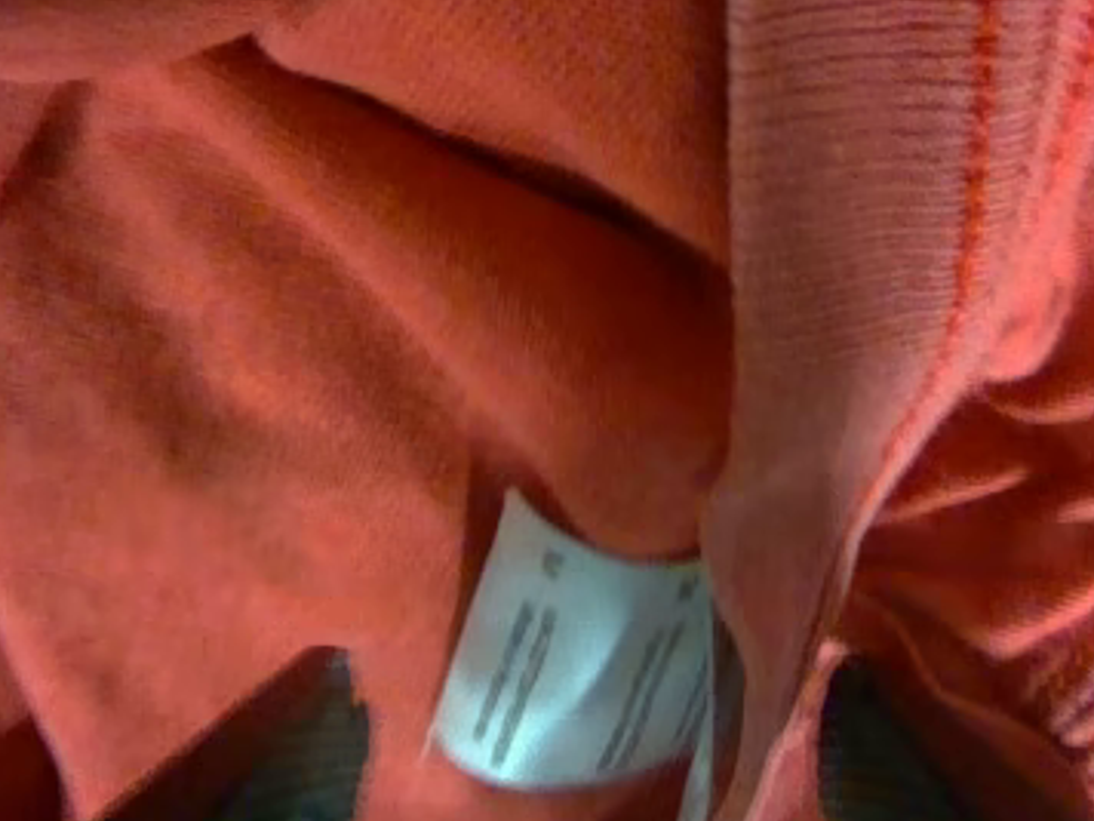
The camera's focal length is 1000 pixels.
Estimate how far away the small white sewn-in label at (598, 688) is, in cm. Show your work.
True size ≈ 2.6 cm
Edges: (460, 642), (713, 727)
Apparent size = √((713 - 460)² + (727 - 642)²) = 267 px
Depth = focal length · true size / apparent size = 1000 · 2.6 / 267 = 9.7 cm
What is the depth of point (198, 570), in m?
0.103
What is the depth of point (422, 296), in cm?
8.7
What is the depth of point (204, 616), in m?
0.105
